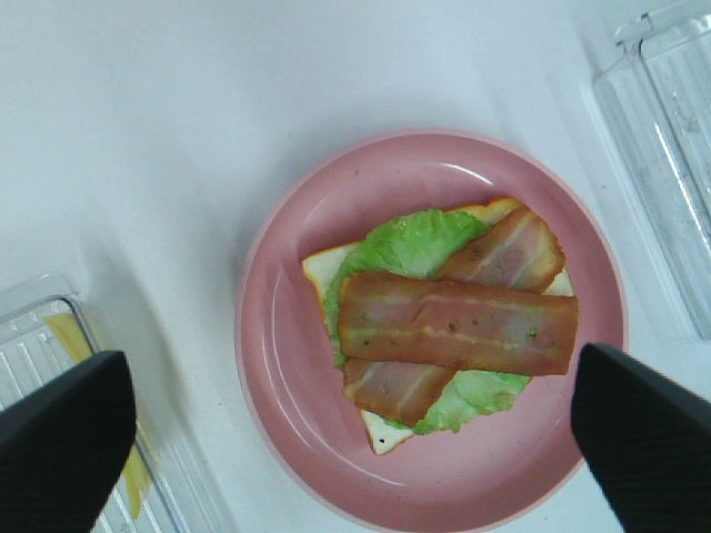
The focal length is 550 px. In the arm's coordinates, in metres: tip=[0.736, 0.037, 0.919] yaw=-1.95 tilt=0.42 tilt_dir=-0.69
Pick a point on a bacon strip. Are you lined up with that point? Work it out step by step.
Bacon strip: pixel (452, 324)
Going straight down, the gripper lands at: (300, 310)
Offset right in the picture ≈ 0.076 m
Offset up in the picture ≈ -0.003 m
Picture right, in the arm's axes = (cos(yaw), sin(yaw)) = (cos(-1.95), sin(-1.95)) = (-0.370, -0.929)
Picture up, in the arm's axes = (-sin(yaw), cos(yaw)) = (0.929, -0.370)
Move = offset right × picture right + offset up × picture up = 0.076 × (-0.370, -0.929) + (-0.003) × (0.929, -0.370) = (-0.031, -0.069) m
Target = tip + move = (0.736, 0.037) + (-0.031, -0.069) = (0.705, -0.032) m
Length of the move = √((-0.031)² + (-0.069)²) = 0.076 m
Lined up (within 0.02 m)? 0.076 ≥ 0.02, so no
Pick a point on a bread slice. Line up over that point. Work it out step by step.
Bread slice: pixel (322, 265)
Going straight down, the gripper lands at: (300, 310)
Offset right in the picture ≈ 0.009 m
Offset up in the picture ≈ 0.025 m
Picture right, in the arm's axes = (cos(yaw), sin(yaw)) = (cos(-1.95), sin(-1.95)) = (-0.370, -0.929)
Picture up, in the arm's axes = (-sin(yaw), cos(yaw)) = (0.929, -0.370)
Move = offset right × picture right + offset up × picture up = 0.009 × (-0.370, -0.929) + 0.025 × (0.929, -0.370) = (0.020, -0.018) m
Target = tip + move = (0.736, 0.037) + (0.020, -0.018) = (0.756, 0.019) m
Length of the move = √(0.020² + (-0.018)²) = 0.027 m
Already lined up (within 0.02 m)? 0.027 ≥ 0.02, so no
